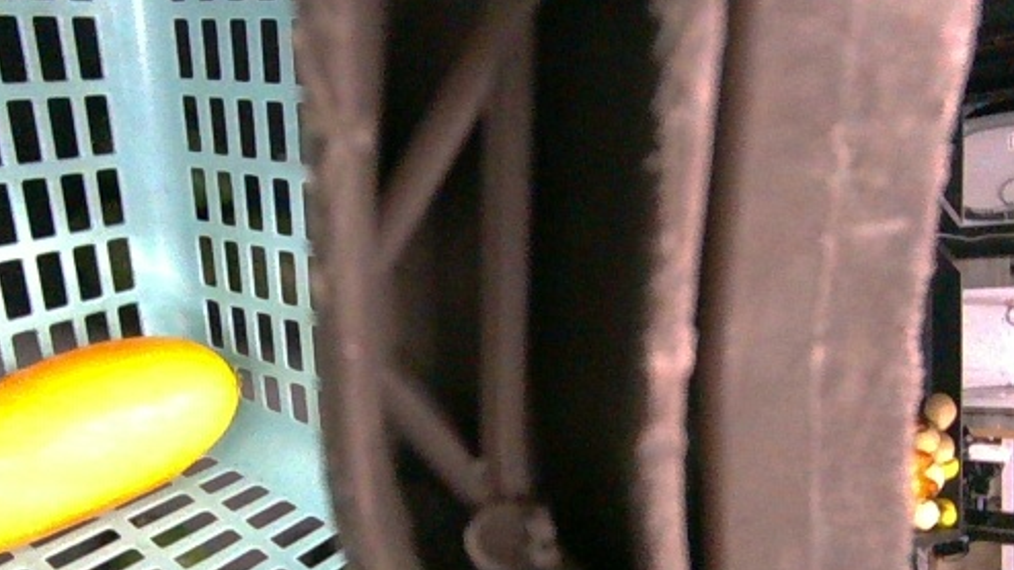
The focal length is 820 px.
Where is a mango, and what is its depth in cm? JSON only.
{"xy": [58, 448], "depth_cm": 27.1}
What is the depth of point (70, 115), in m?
0.298
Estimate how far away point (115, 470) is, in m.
0.284
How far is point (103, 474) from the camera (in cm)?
28.2
